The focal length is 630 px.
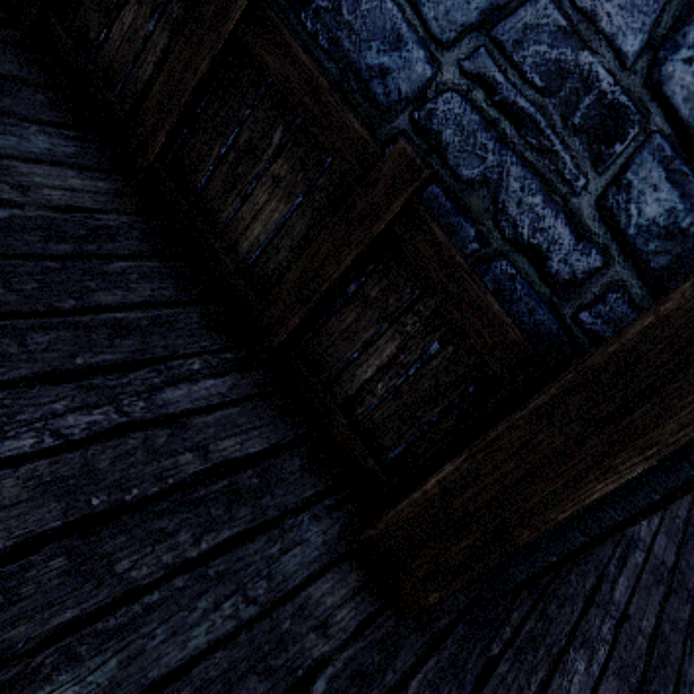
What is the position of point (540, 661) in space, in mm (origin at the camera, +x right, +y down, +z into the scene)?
(898, 1466, 2669)

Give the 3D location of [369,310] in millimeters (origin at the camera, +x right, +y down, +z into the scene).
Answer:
(109, -133, 2560)

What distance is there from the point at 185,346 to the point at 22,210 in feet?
2.42

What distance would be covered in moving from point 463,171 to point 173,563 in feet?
5.34

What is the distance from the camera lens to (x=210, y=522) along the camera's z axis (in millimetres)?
2152

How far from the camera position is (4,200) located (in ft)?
8.57

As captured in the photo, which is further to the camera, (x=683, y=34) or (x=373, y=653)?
(x=373, y=653)

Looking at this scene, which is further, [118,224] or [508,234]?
[118,224]

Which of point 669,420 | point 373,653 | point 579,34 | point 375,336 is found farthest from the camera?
point 375,336

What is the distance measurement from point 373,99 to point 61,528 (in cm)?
179

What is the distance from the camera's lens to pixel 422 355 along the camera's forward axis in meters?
2.45

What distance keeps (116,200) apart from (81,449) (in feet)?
4.42

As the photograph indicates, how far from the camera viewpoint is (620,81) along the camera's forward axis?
76.6 inches

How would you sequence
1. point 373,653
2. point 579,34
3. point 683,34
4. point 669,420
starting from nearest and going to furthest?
1. point 669,420
2. point 683,34
3. point 579,34
4. point 373,653

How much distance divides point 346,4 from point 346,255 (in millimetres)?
894

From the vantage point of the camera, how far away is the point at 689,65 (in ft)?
6.00

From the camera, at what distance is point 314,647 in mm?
2045

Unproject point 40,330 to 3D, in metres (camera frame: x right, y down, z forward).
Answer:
(-0.99, -0.04, 2.29)

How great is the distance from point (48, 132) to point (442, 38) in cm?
176

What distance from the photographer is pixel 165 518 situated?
2064 millimetres

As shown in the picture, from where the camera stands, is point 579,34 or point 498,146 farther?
point 498,146

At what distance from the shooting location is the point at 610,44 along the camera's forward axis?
1.95 metres

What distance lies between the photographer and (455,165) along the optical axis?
229 centimetres
